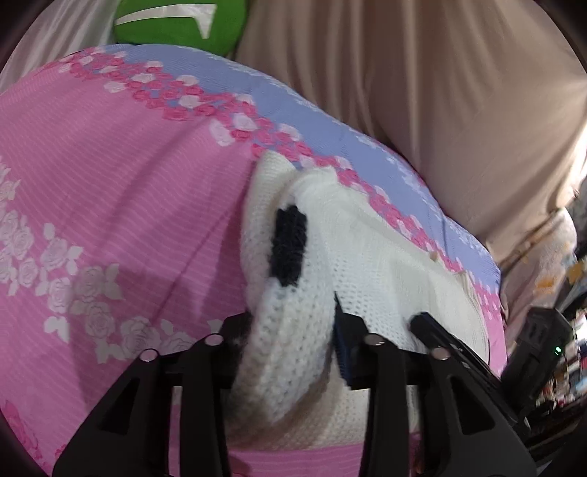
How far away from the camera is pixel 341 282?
0.453ft

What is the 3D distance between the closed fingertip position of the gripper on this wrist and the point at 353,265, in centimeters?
5.8

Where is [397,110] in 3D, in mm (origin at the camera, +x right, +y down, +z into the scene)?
(257, -320, 441)

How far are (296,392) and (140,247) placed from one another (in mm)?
122

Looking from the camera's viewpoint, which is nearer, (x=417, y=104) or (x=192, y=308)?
(x=192, y=308)

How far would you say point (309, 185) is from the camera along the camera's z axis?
0.616 feet

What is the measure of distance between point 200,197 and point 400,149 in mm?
566

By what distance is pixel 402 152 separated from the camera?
53.8 cm

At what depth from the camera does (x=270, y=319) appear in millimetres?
82

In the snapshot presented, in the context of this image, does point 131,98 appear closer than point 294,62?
Yes

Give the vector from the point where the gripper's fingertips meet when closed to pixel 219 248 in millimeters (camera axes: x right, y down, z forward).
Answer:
(-51, -29, 23)

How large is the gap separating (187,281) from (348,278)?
10.5cm

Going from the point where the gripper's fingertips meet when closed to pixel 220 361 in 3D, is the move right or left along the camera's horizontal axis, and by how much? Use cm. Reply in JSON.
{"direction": "left", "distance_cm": 2.7}

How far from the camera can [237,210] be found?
0.179m

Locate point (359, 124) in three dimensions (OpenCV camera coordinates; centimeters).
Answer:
(18.1, -31.5, 53.7)

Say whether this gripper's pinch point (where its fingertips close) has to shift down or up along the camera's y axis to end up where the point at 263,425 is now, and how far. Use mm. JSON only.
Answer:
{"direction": "down", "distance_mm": 36}

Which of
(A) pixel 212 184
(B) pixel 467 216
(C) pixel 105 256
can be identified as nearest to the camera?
(C) pixel 105 256

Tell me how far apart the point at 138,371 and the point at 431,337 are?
193 millimetres

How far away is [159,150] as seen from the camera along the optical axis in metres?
0.164

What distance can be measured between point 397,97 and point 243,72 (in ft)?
1.153

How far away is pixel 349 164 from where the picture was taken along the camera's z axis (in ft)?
1.167

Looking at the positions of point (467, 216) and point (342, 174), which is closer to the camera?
point (342, 174)

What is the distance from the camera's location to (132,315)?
100mm

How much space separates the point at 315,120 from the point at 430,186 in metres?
0.430

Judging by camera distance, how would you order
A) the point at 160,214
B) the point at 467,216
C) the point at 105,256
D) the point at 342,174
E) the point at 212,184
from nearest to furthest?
the point at 105,256 < the point at 160,214 < the point at 212,184 < the point at 342,174 < the point at 467,216

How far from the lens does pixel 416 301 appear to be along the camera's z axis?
0.629 feet

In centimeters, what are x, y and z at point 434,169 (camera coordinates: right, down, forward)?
(39.7, -20.0, 51.8)
